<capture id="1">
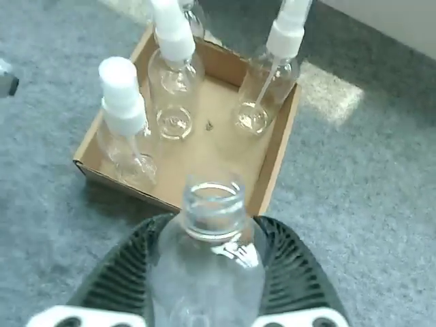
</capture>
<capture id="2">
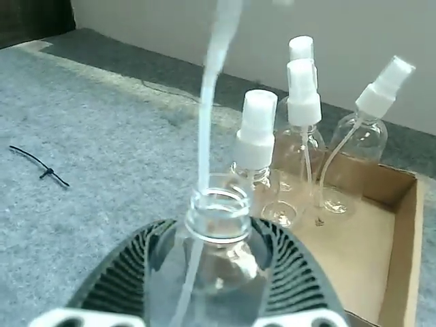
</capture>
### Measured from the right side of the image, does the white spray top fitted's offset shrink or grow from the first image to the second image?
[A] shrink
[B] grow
[A] shrink

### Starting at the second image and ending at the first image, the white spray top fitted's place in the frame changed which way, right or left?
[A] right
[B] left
[B] left

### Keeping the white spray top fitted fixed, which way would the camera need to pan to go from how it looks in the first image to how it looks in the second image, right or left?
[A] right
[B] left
[B] left

